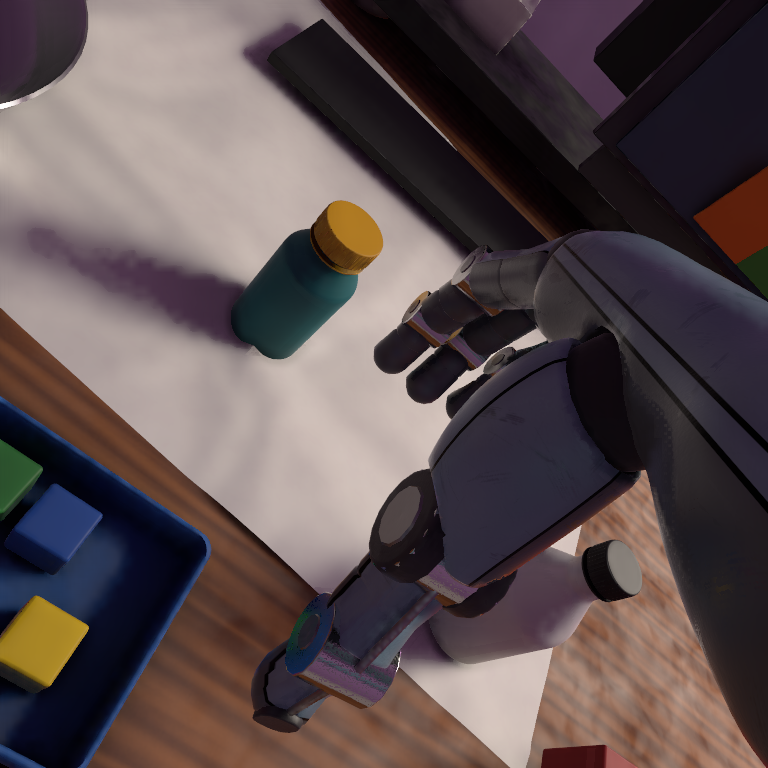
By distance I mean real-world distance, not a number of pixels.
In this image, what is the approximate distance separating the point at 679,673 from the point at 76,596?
0.525 meters

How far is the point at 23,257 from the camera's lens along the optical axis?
36.6cm

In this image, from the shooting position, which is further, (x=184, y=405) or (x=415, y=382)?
(x=184, y=405)

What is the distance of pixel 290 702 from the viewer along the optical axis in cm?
14.0

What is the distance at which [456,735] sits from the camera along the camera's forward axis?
40.2cm

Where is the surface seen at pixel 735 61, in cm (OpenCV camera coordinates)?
(35.2, -32.3, 62.5)

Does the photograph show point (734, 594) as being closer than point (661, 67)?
Yes

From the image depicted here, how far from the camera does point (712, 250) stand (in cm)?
72.6

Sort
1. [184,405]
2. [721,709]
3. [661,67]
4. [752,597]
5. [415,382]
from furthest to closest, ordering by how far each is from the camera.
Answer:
[661,67] → [721,709] → [184,405] → [415,382] → [752,597]

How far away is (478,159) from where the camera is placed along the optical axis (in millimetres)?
813

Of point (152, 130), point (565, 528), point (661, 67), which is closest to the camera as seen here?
point (565, 528)

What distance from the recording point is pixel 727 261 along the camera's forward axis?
28.66 inches

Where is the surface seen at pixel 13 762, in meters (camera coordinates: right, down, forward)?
(-0.145, 0.148, 0.244)

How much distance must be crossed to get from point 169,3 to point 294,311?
355 mm

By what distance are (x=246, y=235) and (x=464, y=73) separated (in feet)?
1.392

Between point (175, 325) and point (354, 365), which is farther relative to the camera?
point (354, 365)

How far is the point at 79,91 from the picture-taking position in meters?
0.449

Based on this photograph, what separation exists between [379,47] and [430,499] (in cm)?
80.3

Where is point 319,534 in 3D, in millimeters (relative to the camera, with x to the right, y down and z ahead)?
(-42, 97, 403)

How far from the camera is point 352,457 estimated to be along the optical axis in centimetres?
45.2

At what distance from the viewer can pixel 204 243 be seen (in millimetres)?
451

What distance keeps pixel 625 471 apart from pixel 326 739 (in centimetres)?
31.3

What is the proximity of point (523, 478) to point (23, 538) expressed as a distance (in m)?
0.259
